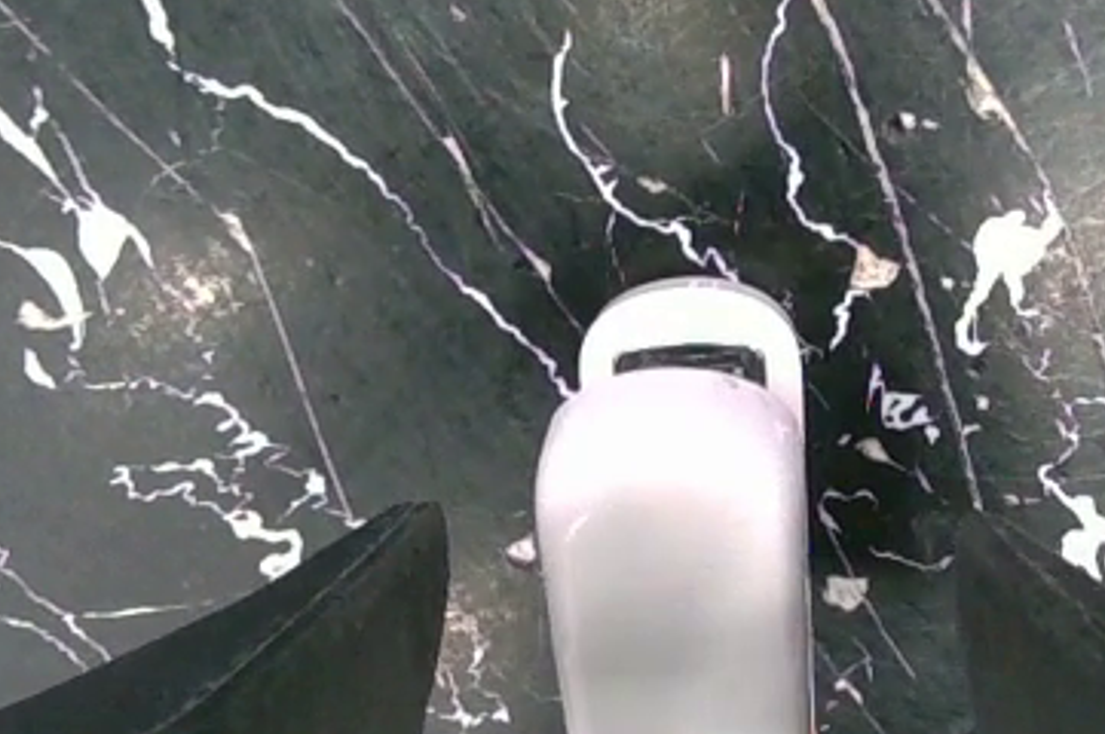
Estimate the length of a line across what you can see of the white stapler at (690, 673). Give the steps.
Physical size ≈ 2.7 cm
Endpoints: (560, 678), (808, 669)
Size in the image = √((808 - 560)² + (678 - 669)²) = 248 px
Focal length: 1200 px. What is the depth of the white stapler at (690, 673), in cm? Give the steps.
Depth = focal length · physical size / size in the image = 1200 · 2.7 / 248 = 13.1 cm
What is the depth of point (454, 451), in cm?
17.6
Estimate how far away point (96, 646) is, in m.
0.192
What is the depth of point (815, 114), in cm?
15.6
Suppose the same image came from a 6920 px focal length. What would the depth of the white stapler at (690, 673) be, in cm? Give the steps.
Depth = focal length · physical size / size in the image = 6920 · 2.7 / 248 = 75.3 cm
